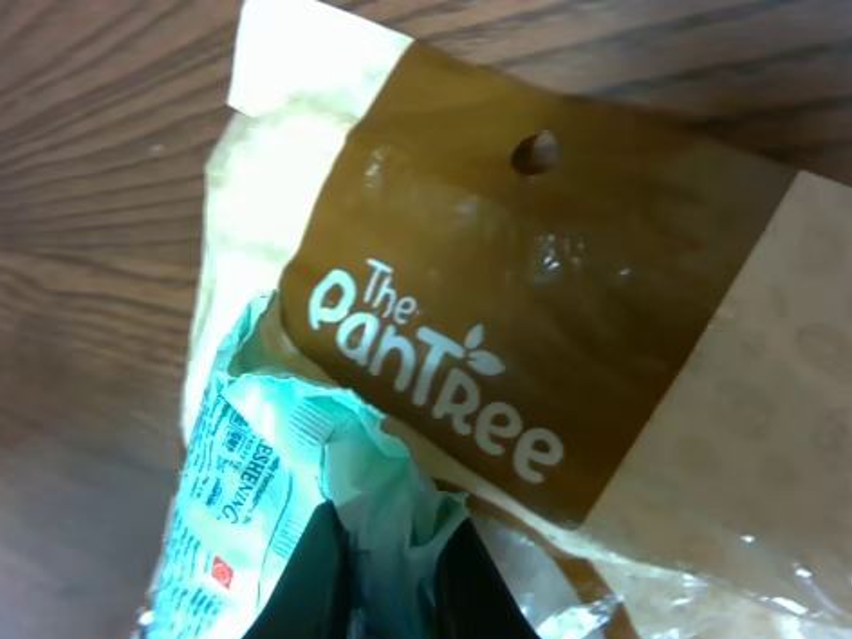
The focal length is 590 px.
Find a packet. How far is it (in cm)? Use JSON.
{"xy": [661, 336], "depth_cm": 8.0}
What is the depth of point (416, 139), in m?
0.101
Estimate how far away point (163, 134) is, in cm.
15.5
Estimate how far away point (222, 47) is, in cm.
13.6
